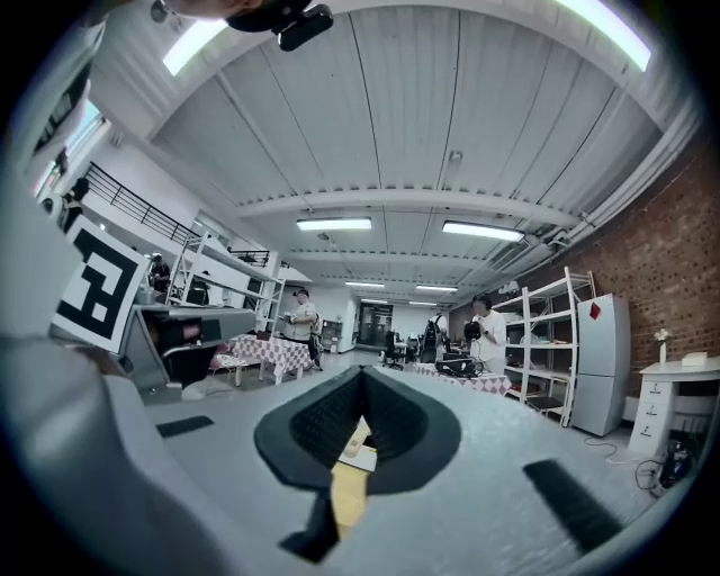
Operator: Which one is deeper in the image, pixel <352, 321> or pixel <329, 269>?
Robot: Pixel <352, 321>.
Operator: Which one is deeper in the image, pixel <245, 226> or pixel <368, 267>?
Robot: Pixel <368, 267>.
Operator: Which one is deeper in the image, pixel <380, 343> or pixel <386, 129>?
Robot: Pixel <380, 343>.
